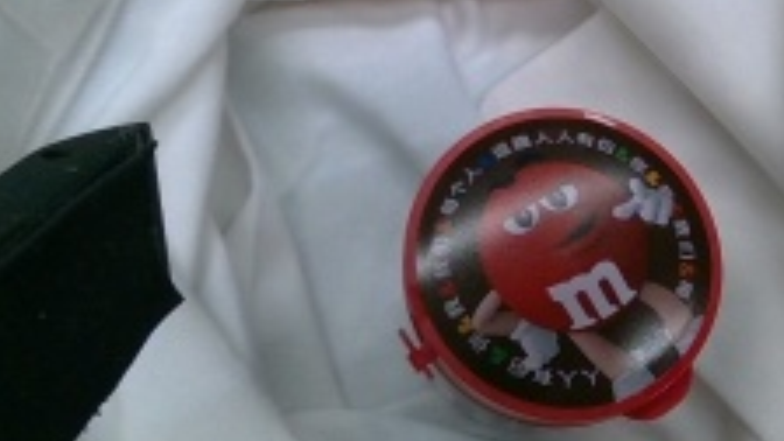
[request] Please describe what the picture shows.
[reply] The picture shows a round, red-rimmed container with a red M&M's character on its lid, lying on folded white fabric, with a dark object at the left edge.
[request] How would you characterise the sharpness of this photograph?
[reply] The photograph is rather soft and lacks fine detail.
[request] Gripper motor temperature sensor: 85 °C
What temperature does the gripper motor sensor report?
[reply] The gripper motor sensor reports 85 °C.
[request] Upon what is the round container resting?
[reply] On white fabric
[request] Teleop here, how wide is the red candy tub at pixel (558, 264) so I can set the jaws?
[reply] Just about 63 mm.
